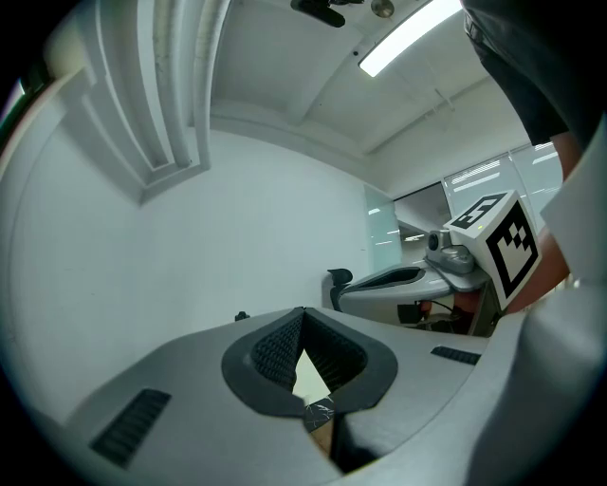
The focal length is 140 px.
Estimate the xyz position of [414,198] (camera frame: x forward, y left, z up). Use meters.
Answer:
(2.406, -2.195, 0.845)

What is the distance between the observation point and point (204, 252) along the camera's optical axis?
3.272ft

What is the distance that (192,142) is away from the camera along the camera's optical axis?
105.6cm

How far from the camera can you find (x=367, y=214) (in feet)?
6.704

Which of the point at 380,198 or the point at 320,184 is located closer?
the point at 320,184

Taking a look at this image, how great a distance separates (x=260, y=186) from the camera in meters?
1.335

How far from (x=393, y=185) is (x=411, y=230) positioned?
176.0cm

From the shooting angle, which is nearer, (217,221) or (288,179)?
(217,221)

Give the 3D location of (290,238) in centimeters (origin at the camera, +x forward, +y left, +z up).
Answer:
(138.1, 14.2, 2.2)

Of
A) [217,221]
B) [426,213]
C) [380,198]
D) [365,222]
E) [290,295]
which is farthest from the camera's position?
[426,213]

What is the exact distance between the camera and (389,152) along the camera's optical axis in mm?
2450

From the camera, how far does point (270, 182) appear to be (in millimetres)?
1399

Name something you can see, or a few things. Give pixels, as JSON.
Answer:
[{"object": "yellow folder", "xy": [307, 376]}]

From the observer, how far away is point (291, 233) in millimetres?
1400

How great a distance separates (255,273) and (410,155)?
3211 millimetres

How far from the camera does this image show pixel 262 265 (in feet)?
3.946

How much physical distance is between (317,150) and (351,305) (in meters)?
2.440

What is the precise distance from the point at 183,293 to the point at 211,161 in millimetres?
1203
